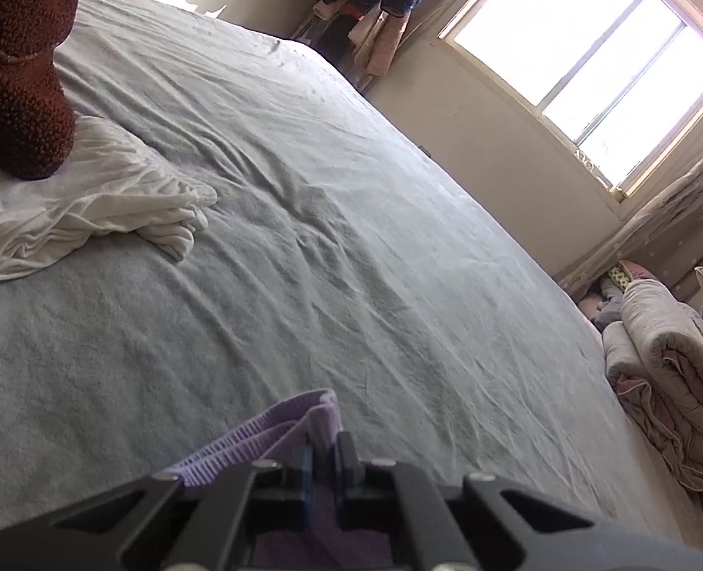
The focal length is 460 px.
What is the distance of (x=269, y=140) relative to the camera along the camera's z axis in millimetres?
582

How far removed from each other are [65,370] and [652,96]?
116.64 inches

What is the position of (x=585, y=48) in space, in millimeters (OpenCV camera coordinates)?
(1361, -1401, 2154)

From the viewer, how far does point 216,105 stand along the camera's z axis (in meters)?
0.578

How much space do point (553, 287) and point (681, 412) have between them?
22.46 inches

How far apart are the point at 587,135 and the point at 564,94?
270 millimetres

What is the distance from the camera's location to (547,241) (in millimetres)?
2412

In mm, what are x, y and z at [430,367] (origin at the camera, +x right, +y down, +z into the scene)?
(74, 75, 417)

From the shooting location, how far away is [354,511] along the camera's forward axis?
0.315 feet

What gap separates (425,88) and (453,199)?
1.496 metres

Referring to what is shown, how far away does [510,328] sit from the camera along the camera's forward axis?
27.55 inches

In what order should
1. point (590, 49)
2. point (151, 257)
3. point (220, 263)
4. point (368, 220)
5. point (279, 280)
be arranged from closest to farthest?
point (151, 257), point (220, 263), point (279, 280), point (368, 220), point (590, 49)

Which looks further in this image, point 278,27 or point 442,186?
point 278,27

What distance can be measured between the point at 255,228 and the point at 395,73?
2391mm

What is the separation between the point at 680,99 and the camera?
80.39 inches

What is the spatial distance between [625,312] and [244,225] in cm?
131.5

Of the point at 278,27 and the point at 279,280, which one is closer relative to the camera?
the point at 279,280

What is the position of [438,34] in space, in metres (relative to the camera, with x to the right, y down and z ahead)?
(0.511, -1.441, 2.311)

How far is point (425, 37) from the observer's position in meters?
2.335

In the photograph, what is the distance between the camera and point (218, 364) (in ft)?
0.817

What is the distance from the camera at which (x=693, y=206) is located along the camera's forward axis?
1934 mm

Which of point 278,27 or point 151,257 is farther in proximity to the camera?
point 278,27

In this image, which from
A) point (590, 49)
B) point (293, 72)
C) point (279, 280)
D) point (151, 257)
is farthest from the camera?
point (590, 49)
